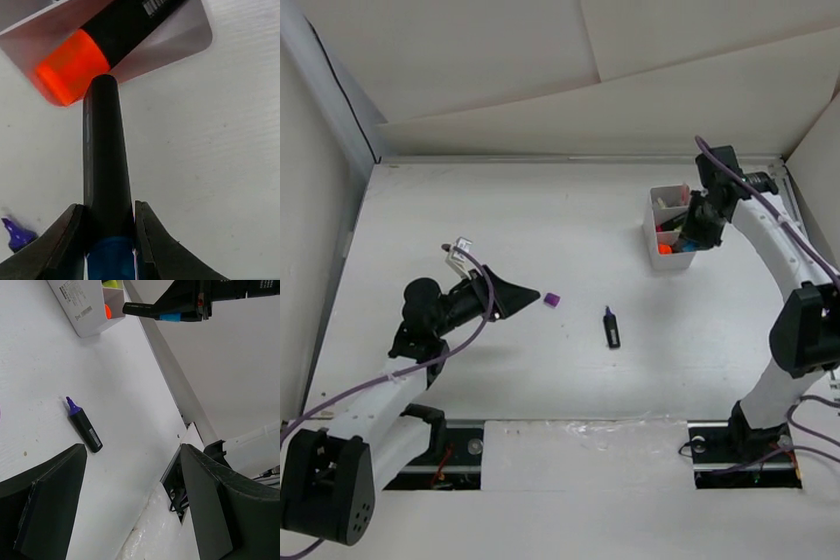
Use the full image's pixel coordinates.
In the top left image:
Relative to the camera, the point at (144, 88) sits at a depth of 10.8 inches.
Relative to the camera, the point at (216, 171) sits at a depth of 11.6 inches.
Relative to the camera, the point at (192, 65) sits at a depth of 10.3 inches.
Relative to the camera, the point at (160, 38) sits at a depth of 10.0 inches.
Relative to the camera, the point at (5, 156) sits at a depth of 12.3 inches.
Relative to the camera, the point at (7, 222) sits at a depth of 13.0 inches.
